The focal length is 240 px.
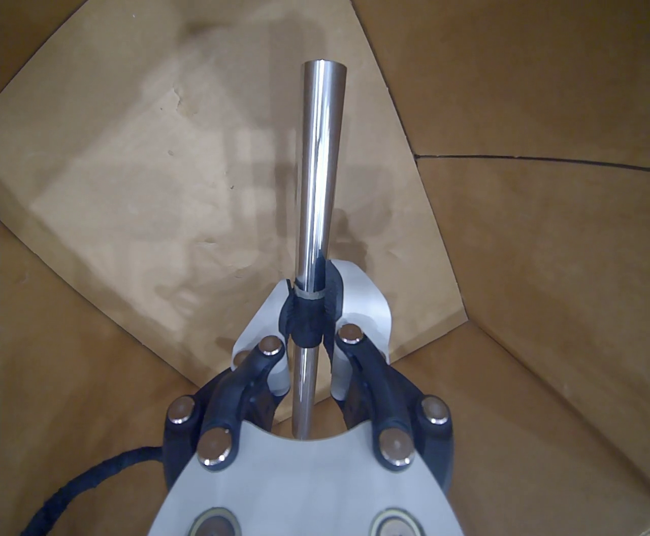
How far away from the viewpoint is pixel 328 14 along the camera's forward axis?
108 mm

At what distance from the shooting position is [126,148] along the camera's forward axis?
0.120 metres

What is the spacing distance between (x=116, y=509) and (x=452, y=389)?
20.3cm

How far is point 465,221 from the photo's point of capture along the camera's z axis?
0.443 feet

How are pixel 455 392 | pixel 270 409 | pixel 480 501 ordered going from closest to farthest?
pixel 270 409 → pixel 480 501 → pixel 455 392

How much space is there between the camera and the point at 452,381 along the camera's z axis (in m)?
0.176

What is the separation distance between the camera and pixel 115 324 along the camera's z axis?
0.519 feet

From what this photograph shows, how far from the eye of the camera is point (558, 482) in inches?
4.27

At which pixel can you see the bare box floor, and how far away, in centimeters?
(152,202), 13.3 centimeters

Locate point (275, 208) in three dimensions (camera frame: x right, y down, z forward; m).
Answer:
(-0.024, -0.035, 0.145)

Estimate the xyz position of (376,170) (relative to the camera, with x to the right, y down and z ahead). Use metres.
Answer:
(0.036, -0.059, 0.144)

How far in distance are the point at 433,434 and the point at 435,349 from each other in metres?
0.161

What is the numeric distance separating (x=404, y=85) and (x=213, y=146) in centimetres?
10.4

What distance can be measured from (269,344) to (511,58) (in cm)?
12.1

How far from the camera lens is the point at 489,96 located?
3.18 inches

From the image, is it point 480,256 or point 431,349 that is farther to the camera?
point 431,349

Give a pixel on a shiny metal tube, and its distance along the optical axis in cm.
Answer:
[320,167], 9.5 cm

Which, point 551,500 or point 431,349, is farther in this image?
point 431,349

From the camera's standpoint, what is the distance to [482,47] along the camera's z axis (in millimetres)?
72
